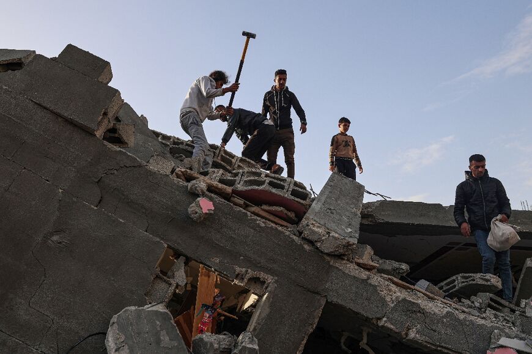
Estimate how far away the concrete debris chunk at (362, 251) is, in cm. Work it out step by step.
Edge pixels: (352, 252), (373, 252)
Real size ~ 25.1 cm
Size in the image = 373 - 352 = 21 px
Focal length ~ 480 px
Distance = focal length * real size / size in the image = 480 * 25.1 / 21 = 573.7 cm
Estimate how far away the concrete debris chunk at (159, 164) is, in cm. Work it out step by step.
Edge pixels: (149, 159), (174, 169)
Real size ~ 30.3 cm
Size in the image = sqrt((174 - 149)**2 + (169 - 159)**2) = 27 px
Distance = focal length * real size / size in the image = 480 * 30.3 / 27 = 538.7 cm
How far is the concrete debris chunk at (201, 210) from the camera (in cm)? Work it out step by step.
Edge pixels: (189, 216), (212, 202)
Real size ~ 27.5 cm
Size in the image = sqrt((212 - 189)**2 + (216 - 202)**2) = 27 px
Distance = focal length * real size / size in the image = 480 * 27.5 / 27 = 488.9 cm
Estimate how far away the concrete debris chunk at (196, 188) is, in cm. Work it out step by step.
Edge pixels: (187, 187), (207, 187)
Real size ~ 21.2 cm
Size in the image = 207 - 187 = 20 px
Distance = focal length * real size / size in the image = 480 * 21.2 / 20 = 508.8 cm
